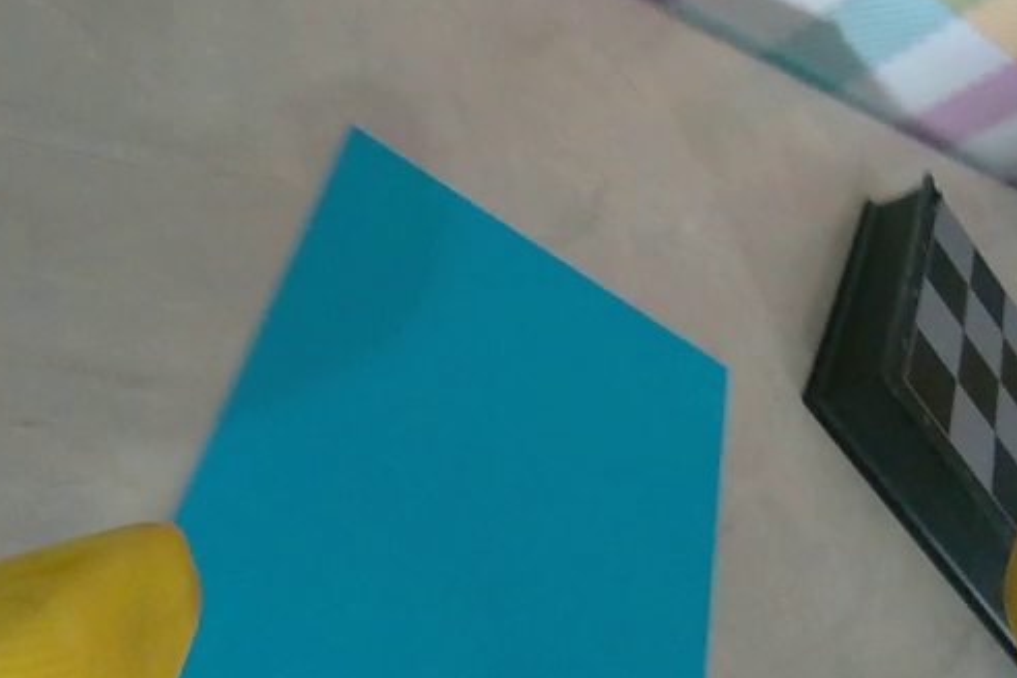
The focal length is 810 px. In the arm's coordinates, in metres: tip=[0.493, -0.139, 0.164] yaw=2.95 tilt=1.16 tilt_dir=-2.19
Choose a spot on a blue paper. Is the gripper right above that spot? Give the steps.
Blue paper: pixel (449, 505)
Going straight down, the gripper lands at: (173, 651)
Error right in the picture ≈ 0.068 m
Error up in the picture ≈ 0.044 m
Picture right, in the arm's axes = (cos(yaw), sin(yaw)) = (cos(2.95), sin(2.95)) = (-0.982, 0.190)
Picture up, in the arm's axes = (-sin(yaw), cos(yaw)) = (-0.190, -0.982)
Move = error right × picture right + error up × picture up = 0.068 × (-0.982, 0.190) + 0.044 × (-0.190, -0.982) = (-0.075, -0.030) m
New position = tip + move = (0.493, -0.139) + (-0.075, -0.030) = (0.418, -0.169) m
Length of the move = √((-0.075)² + (-0.030)²) = 0.081 m
Lined up (within 0.02 m)? 0.081 ≥ 0.02, so no
